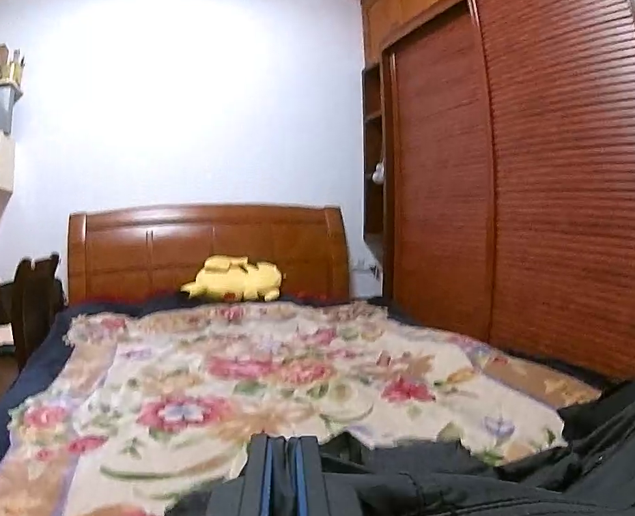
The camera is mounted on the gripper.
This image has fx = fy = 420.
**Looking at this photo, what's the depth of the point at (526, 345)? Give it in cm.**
124cm

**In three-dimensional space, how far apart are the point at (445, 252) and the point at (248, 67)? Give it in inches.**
59in

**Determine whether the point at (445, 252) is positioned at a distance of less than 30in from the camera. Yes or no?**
no

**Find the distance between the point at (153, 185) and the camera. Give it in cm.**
206cm

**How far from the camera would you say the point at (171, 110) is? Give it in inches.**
82in

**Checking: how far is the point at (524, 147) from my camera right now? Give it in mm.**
1250mm

